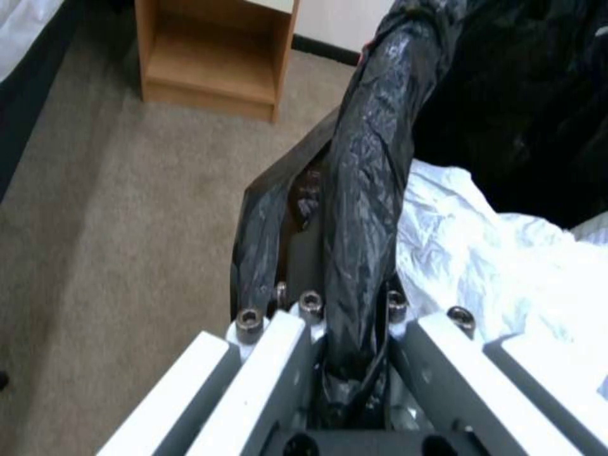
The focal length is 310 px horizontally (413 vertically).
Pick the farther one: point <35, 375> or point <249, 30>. point <249, 30>
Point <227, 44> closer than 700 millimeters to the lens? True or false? false
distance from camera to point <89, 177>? roughly 713 millimeters
